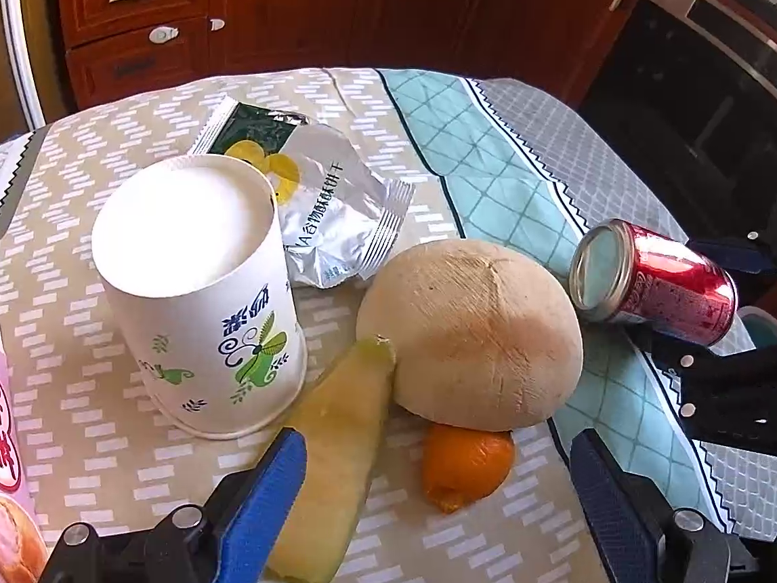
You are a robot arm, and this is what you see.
<question>If only the left half of the picture were blacked out, would the white paper cup be mostly blacked out too?</question>
<answer>yes</answer>
<question>Of the two ends of the x-interval covering the white paper cup and the small orange located at (464, 464), which, left or right, is set by the small orange located at (464, 464)?</question>
<answer>right</answer>
<question>When handing tools across in bottom-to-top image order, which of the white paper cup or the small orange located at (464, 464) passes over last?</question>
<answer>the white paper cup</answer>
